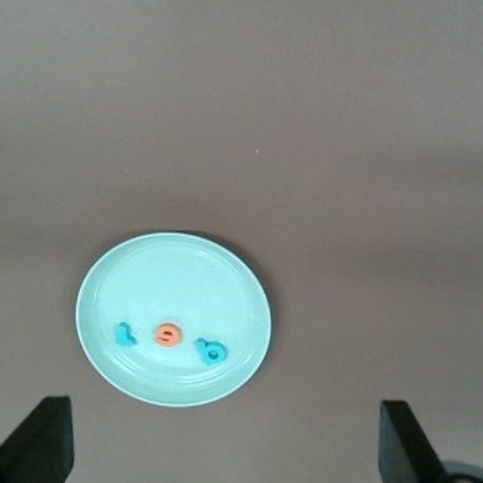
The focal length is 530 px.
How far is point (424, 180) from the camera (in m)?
0.51
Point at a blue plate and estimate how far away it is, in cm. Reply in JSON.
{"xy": [176, 283], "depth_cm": 53.9}
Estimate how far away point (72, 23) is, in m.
0.47
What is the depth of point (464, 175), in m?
0.50
